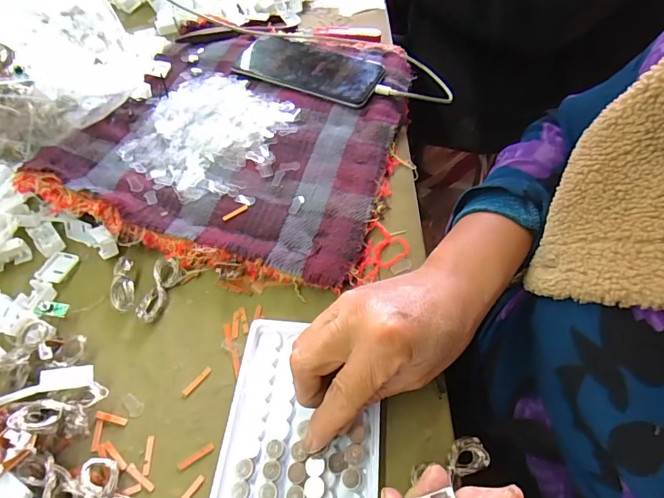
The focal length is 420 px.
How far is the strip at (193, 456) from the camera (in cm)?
25.7
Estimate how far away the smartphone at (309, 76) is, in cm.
47.1
